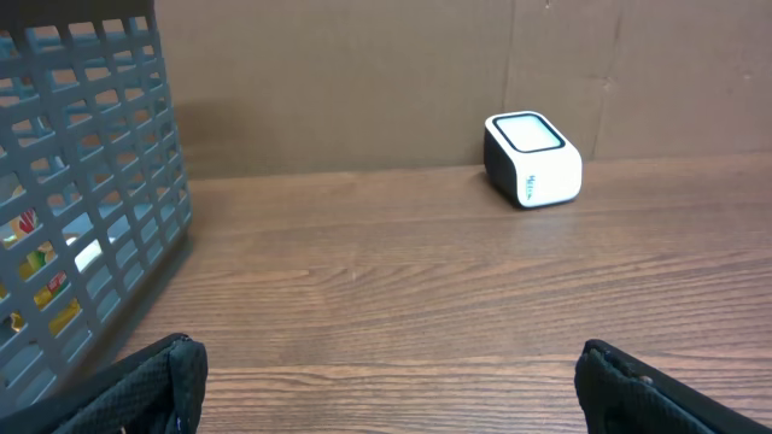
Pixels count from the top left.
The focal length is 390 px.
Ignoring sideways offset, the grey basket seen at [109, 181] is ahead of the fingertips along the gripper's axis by 0.200 metres.
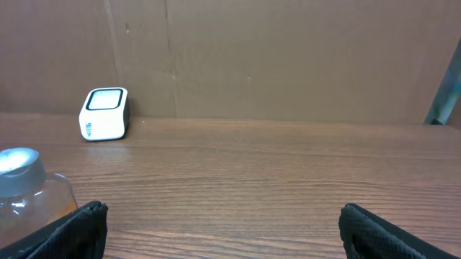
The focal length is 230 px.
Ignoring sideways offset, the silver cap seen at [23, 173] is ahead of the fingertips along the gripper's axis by 0.064 metres.
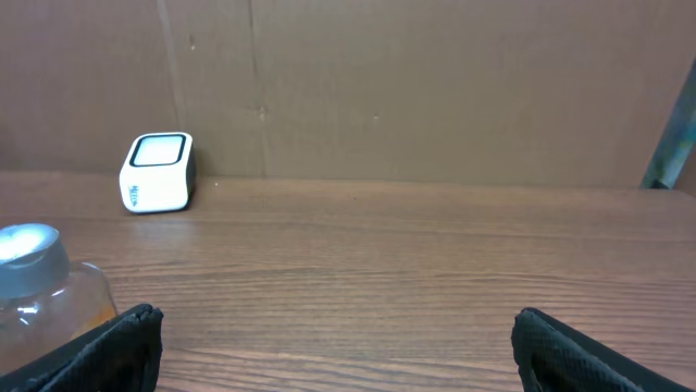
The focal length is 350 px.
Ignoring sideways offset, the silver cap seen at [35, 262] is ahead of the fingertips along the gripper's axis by 0.064 metres.
